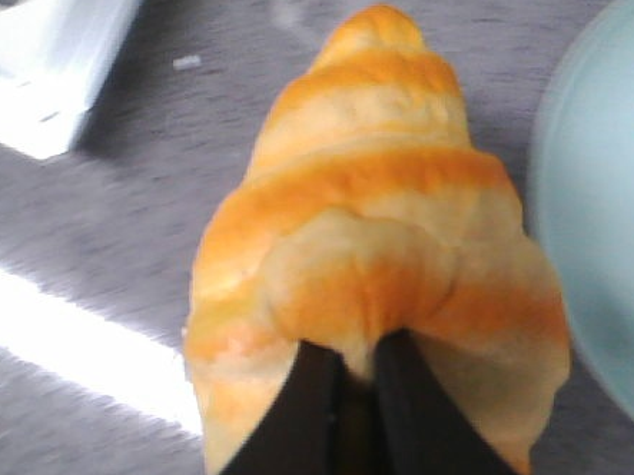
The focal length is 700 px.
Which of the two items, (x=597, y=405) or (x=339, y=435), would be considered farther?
(x=597, y=405)

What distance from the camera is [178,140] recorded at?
0.895 ft

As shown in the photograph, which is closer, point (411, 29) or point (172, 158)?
point (411, 29)

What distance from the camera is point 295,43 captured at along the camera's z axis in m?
0.276

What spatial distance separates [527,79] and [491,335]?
0.185 m

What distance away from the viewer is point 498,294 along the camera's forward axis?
122mm

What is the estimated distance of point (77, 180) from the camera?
27.1 cm

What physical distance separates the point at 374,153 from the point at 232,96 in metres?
0.159

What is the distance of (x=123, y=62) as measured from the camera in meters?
0.274

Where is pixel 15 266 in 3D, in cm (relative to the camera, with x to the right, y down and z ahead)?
(-11.1, 1.0, 26.8)

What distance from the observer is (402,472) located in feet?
0.252

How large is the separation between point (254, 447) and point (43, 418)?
208 mm

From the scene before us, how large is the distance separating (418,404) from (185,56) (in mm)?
216

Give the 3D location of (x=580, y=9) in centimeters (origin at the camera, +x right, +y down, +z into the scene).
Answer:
(10.9, -9.4, 28.1)

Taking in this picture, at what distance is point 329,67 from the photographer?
14.2 centimetres

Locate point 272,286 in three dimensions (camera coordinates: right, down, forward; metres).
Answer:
(-0.007, 0.008, 0.115)

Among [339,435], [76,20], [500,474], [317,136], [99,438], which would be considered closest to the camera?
[500,474]

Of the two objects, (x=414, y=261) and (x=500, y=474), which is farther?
(x=414, y=261)

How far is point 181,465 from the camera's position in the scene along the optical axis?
265 millimetres

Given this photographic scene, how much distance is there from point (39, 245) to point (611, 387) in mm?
215

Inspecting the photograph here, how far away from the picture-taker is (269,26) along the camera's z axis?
27.7 cm

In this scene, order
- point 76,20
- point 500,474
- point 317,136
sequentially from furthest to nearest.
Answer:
point 76,20 → point 317,136 → point 500,474

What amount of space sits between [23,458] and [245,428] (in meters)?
0.179
